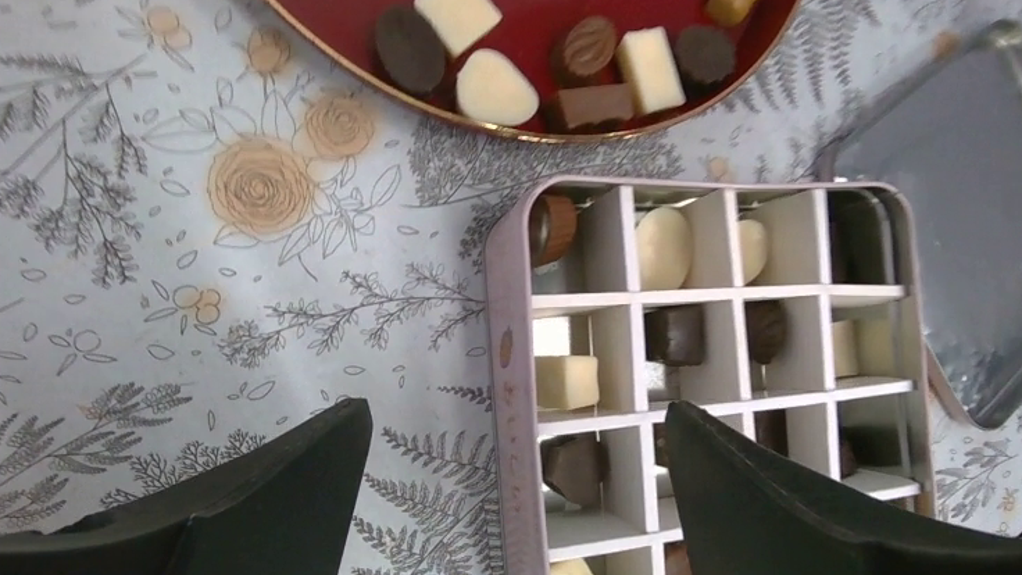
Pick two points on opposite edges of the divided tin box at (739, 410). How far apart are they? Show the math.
True size ~ 19.0 cm
Opposite edges: (496, 424), (927, 400)
Apparent size = sqrt((927 - 496)**2 + (424 - 400)**2) = 432 px
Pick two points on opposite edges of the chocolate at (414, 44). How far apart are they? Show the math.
True size ~ 2.7 cm
Opposite edges: (385, 74), (431, 28)
Apparent size = sqrt((431 - 385)**2 + (74 - 28)**2) = 65 px
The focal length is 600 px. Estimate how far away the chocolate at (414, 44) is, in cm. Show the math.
Depth = focal length * true size / apparent size = 600 * 2.7 / 65 = 24.9 cm
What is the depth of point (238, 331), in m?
0.230
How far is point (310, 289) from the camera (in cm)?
23.9
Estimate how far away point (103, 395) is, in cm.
21.6
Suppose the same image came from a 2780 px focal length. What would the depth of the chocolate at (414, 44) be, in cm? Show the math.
Depth = focal length * true size / apparent size = 2780 * 2.7 / 65 = 115.5 cm
